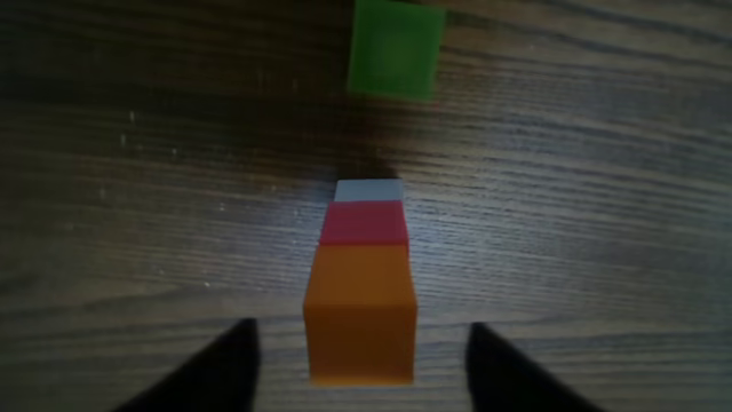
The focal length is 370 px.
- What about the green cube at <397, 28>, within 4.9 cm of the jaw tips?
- no
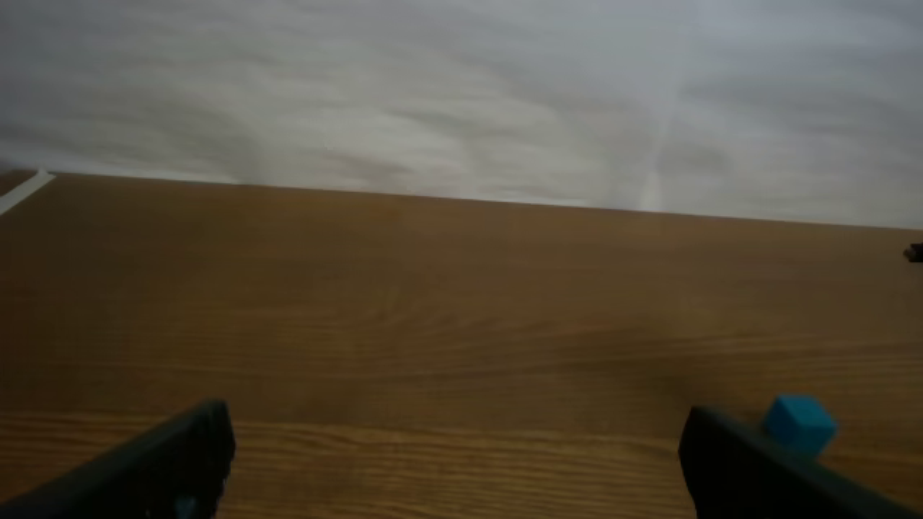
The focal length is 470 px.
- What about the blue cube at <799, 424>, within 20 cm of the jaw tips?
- no
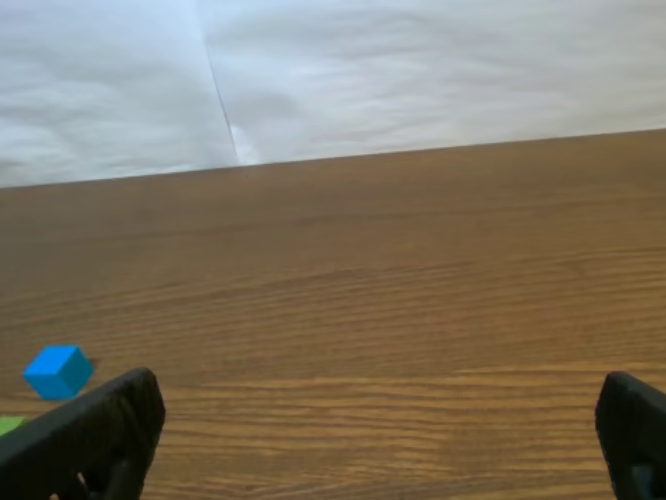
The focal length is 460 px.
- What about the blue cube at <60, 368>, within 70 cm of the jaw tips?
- yes
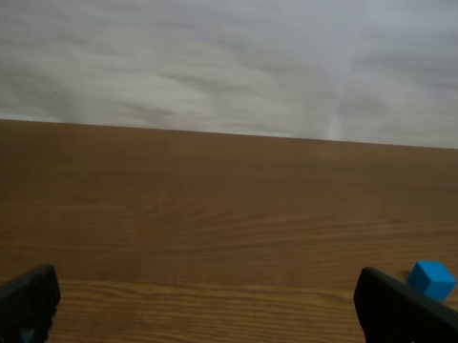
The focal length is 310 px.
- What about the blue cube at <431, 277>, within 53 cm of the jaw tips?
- yes
